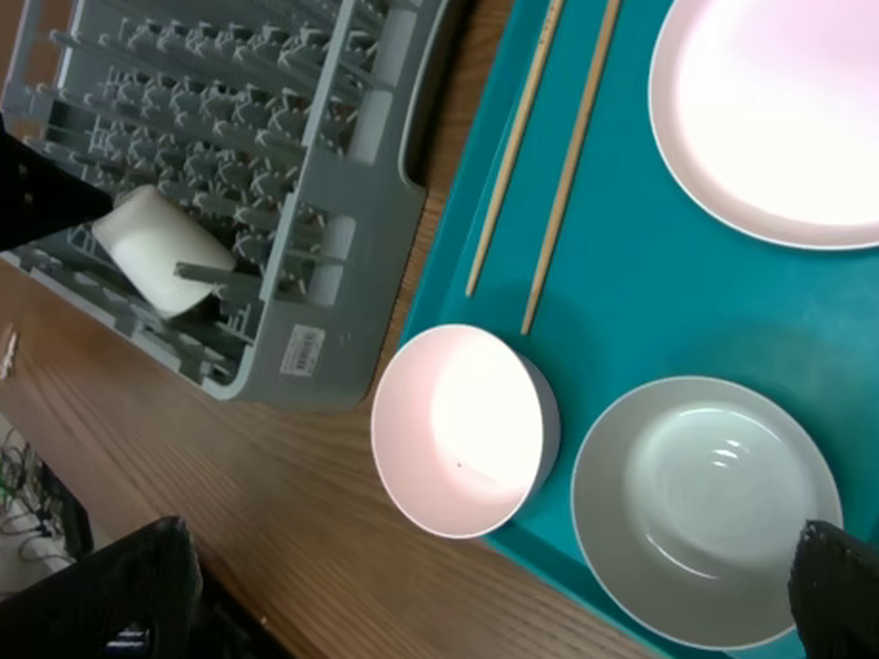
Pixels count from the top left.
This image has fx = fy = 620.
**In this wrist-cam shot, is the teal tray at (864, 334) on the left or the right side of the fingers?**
right

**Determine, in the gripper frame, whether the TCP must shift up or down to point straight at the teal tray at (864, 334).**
down

